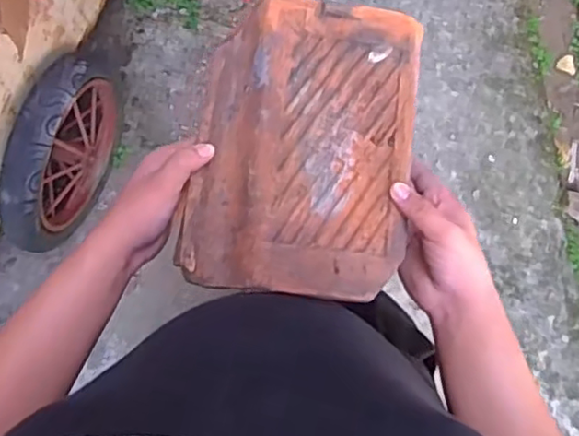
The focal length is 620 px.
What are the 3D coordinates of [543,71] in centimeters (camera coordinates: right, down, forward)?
(78.2, -45.0, 183.9)

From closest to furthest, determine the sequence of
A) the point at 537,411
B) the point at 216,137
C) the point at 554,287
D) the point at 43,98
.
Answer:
the point at 537,411, the point at 216,137, the point at 43,98, the point at 554,287

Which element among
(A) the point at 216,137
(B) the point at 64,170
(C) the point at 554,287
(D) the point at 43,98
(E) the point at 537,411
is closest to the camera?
(E) the point at 537,411

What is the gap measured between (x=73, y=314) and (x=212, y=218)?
0.144 metres

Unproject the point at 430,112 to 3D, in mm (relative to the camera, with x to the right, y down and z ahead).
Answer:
(407, -304, 1748)

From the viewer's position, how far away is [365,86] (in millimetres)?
593

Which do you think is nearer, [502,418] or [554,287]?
[502,418]

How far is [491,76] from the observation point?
175.9 centimetres

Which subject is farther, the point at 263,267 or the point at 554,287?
the point at 554,287

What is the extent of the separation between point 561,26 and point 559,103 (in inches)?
10.24

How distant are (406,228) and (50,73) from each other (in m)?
0.970

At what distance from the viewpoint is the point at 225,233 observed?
1.905ft

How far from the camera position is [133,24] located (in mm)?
1733

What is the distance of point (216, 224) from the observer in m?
0.580

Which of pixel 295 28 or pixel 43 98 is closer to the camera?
pixel 295 28

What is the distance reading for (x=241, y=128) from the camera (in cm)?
59.1

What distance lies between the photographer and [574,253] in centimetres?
172.1

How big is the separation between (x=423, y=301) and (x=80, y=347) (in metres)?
0.313

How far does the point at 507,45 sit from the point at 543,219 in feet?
1.727

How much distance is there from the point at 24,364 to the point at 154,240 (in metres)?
0.146

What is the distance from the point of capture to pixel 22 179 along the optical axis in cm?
124.2

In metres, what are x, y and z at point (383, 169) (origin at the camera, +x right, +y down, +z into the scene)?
(0.089, -0.047, 0.578)

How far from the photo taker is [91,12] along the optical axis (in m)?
1.467
